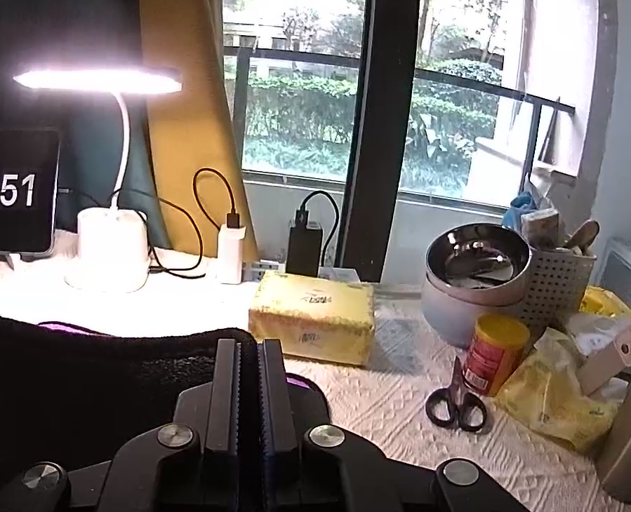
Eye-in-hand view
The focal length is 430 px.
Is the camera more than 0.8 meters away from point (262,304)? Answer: No.
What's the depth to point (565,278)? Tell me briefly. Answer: Around 0.451 meters.
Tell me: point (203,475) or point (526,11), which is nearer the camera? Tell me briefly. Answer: Looks like point (203,475).
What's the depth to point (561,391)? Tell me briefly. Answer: Around 0.327 meters.
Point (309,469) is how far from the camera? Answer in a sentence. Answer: I'd say 0.076 meters.
